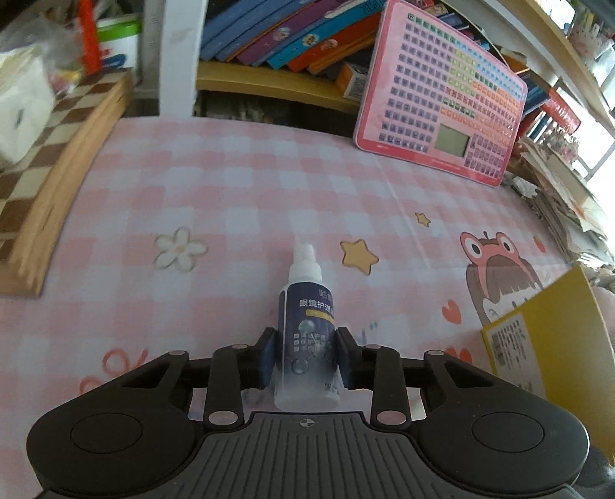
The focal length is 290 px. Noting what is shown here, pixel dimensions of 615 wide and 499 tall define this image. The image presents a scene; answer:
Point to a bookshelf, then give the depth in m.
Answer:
[277, 80], 0.303 m

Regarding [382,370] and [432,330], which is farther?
[432,330]

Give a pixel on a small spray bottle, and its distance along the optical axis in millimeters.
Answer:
(308,337), 127 millimeters

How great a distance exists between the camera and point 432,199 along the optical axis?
36.5cm

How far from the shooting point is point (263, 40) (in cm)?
28.7

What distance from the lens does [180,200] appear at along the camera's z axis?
8.00 inches

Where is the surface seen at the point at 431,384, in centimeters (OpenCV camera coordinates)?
(3.9, 3.8, 8.0)

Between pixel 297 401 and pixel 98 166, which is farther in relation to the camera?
pixel 98 166

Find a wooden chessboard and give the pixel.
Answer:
(46, 161)

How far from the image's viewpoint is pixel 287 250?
0.732ft

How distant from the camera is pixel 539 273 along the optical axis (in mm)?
387

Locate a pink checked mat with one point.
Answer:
(269,184)

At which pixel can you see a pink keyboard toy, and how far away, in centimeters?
[442,88], 32.1 centimeters

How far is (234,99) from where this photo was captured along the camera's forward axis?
295 mm

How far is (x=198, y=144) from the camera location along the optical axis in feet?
0.782

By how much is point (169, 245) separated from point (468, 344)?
0.285 m

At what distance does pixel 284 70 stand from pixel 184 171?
22.2 cm

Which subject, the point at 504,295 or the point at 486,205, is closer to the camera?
the point at 504,295

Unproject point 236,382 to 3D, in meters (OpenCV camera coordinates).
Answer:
(-0.021, 0.034, 0.076)

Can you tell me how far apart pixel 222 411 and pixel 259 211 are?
0.187 m

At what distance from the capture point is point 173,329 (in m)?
0.159

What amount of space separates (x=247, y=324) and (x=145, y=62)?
0.317 meters
